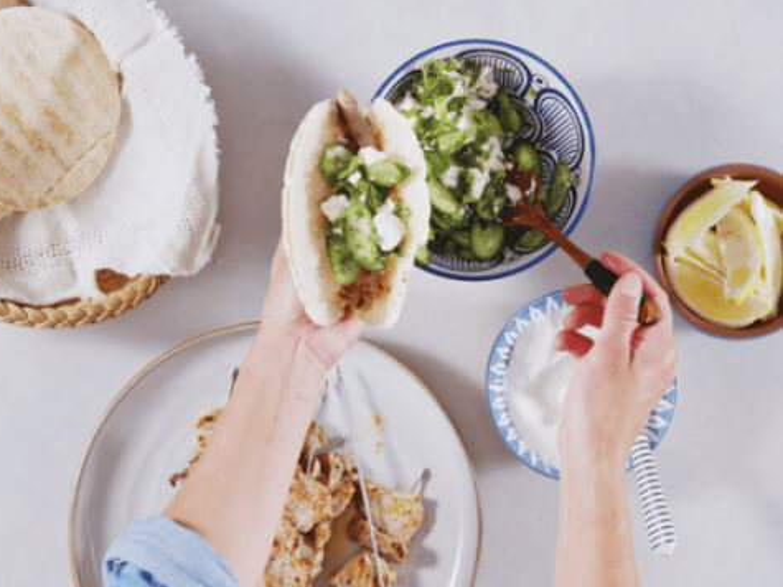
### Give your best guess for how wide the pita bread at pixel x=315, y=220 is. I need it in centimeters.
Around 9.3 cm

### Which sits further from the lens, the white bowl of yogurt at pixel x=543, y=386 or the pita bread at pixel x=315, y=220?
The white bowl of yogurt

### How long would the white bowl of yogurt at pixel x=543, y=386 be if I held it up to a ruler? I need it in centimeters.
Around 14.3 cm

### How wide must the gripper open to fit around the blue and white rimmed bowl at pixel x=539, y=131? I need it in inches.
Around 5.9 in

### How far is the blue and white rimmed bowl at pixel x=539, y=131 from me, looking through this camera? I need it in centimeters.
Around 72.0 cm

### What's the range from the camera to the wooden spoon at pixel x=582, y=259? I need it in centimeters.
Around 71.5 cm

